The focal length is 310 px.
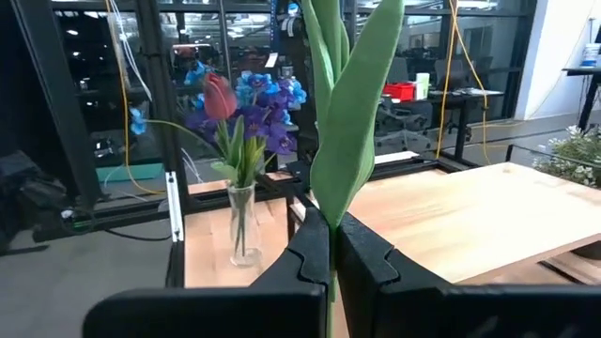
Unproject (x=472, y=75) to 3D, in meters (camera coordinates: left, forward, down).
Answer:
(-1.804, 3.272, -1.019)

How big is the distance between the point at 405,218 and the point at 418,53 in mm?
4295

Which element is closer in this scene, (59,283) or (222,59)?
(59,283)

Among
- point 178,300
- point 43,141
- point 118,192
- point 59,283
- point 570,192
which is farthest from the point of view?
point 118,192

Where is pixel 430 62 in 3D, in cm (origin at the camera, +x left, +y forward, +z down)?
(-168.6, 410.9, -145.5)

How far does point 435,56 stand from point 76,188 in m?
4.312

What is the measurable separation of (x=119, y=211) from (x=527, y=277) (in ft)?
2.636

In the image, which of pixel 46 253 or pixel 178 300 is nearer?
pixel 178 300

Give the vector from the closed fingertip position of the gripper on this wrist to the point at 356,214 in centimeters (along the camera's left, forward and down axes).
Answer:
(-5.3, 28.0, 3.9)

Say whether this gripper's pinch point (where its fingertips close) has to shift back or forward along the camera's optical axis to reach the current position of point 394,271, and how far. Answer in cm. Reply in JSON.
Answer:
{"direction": "back", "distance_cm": 4.6}

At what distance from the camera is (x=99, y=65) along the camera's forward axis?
292.3 centimetres

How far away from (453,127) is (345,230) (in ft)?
14.165

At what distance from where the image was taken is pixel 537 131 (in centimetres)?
445.8

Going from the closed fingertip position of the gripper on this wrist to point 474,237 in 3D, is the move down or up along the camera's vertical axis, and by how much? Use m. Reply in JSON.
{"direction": "down", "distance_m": 0.056}

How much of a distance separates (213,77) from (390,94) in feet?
8.358

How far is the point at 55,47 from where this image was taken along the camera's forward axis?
2311 mm

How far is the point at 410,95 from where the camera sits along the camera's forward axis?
2641mm

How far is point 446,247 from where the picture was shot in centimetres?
31.5

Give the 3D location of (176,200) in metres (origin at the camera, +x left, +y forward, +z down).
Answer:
(0.273, 0.635, 0.065)

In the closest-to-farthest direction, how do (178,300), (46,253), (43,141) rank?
(178,300) → (46,253) → (43,141)

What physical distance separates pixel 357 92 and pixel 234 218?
447 mm

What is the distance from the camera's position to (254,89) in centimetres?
40.1

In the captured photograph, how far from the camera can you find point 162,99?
0.597 m

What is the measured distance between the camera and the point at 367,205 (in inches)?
16.32

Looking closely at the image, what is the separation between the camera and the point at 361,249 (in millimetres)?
75

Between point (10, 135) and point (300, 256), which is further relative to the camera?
point (10, 135)

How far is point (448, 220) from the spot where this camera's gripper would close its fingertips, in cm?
30.5
